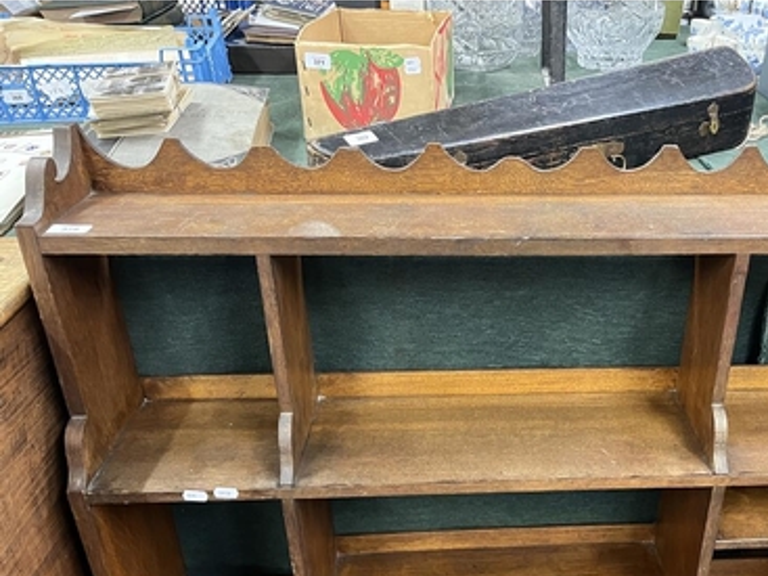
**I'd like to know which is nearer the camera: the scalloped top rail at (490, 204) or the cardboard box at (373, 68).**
scalloped top rail

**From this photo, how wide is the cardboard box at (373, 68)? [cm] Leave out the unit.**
24.3

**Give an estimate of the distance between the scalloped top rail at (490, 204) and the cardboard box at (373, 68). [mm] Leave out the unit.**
565

